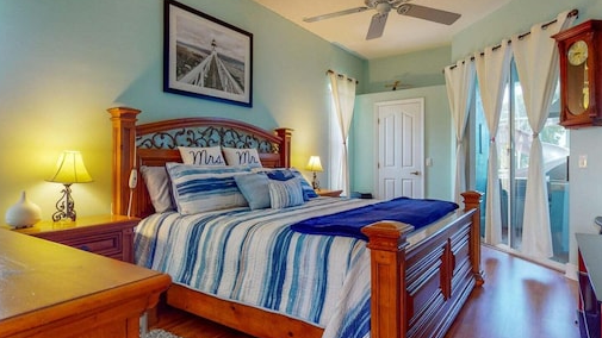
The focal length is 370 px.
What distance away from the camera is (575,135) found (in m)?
3.33

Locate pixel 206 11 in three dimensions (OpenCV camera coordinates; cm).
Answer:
(-91, -154, 362)

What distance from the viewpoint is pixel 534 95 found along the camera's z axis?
366cm

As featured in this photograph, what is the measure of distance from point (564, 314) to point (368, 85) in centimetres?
457

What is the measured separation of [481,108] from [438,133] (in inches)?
26.9

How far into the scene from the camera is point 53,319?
0.51 meters

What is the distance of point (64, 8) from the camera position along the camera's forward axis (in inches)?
105

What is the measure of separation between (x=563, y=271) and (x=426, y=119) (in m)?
2.63

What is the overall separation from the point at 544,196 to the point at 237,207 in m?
3.01

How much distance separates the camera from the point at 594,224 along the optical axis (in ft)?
10.2

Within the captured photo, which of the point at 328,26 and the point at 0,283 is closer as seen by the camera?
the point at 0,283

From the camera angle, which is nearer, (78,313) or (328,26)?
(78,313)

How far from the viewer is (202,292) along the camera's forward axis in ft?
7.70

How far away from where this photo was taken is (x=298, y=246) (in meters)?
1.96

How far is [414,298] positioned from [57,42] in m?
2.84

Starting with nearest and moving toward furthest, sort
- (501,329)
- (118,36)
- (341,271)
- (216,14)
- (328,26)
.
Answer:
(341,271) < (501,329) < (118,36) < (216,14) < (328,26)

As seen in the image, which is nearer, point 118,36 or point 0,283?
point 0,283

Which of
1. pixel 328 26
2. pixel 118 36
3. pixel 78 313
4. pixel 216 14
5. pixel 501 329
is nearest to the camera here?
pixel 78 313

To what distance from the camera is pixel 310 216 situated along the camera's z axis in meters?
2.54

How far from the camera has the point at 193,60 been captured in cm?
349

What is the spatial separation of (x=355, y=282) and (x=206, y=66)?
104 inches

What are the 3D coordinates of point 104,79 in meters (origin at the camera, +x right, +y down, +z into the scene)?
(-1.50, -0.69, 2.91)

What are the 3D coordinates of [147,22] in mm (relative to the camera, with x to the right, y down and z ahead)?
(-1278, -1231, 3141)
